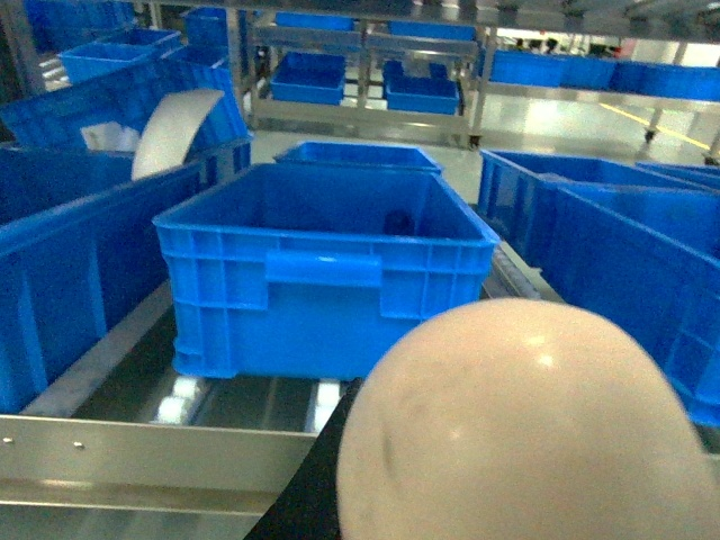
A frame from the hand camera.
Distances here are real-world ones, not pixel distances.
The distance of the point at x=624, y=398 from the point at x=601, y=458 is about 11 millimetres.
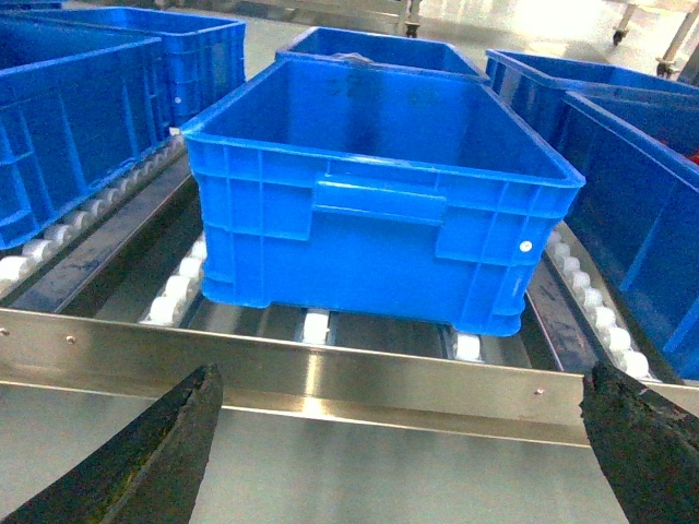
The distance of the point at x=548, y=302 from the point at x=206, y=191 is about 351 millimetres.
